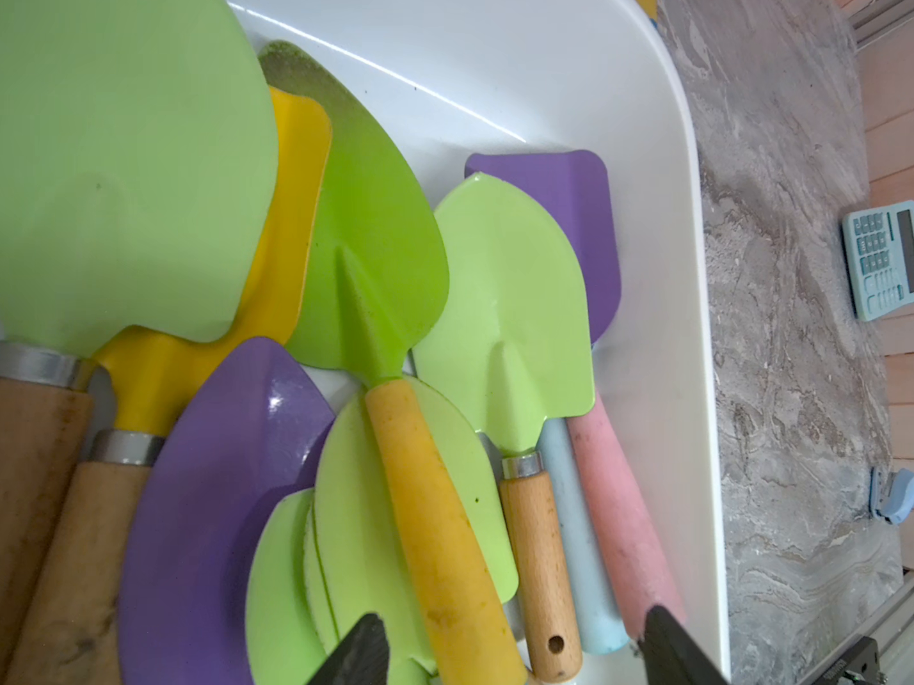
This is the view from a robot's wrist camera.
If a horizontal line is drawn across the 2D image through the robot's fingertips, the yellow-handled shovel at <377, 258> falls above it.
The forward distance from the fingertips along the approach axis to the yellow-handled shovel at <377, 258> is 0.10 metres.
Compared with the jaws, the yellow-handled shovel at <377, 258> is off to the left.
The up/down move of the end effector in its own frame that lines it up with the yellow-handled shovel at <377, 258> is 0.06 metres up.
